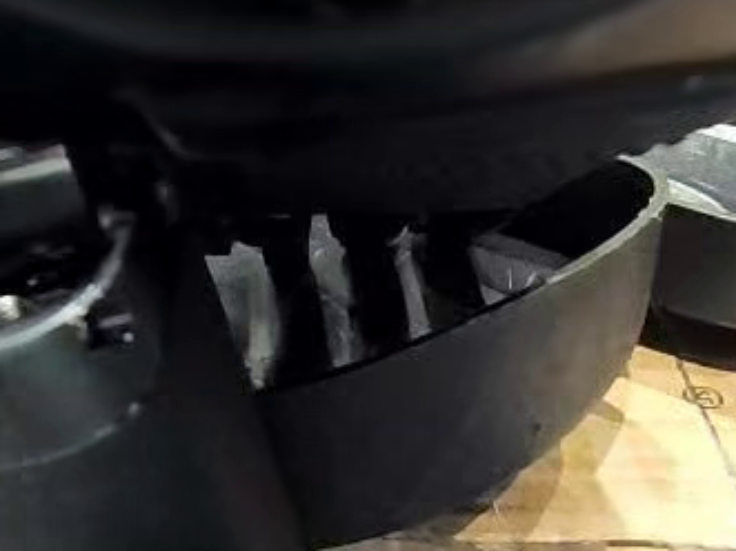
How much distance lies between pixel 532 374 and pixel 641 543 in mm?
56

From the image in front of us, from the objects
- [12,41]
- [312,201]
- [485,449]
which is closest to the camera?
[12,41]

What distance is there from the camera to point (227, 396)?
7.1 cm

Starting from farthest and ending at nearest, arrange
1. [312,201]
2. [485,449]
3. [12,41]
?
1. [485,449]
2. [312,201]
3. [12,41]

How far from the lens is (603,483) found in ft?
0.476

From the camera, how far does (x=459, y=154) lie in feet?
0.232

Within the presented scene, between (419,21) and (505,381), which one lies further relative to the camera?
(505,381)

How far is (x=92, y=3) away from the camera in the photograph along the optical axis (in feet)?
0.177

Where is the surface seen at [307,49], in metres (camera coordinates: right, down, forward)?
(-0.005, -0.018, 0.059)

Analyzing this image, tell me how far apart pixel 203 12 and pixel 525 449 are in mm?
82

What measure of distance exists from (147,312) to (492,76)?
1.44 inches

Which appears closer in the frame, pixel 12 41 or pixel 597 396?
pixel 12 41

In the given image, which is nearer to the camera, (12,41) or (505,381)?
(12,41)

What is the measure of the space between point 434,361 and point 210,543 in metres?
0.040

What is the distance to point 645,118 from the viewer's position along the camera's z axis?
68mm

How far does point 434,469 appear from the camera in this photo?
0.330 ft

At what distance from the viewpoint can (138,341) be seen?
0.194 ft

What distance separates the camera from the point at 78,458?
0.058 m

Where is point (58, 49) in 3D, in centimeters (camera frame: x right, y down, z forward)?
(-2.5, -1.8, 5.6)

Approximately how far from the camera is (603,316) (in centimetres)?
10.8

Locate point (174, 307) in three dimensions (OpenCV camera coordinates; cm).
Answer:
(-1.9, 0.3, 6.4)

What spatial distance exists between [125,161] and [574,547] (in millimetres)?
113
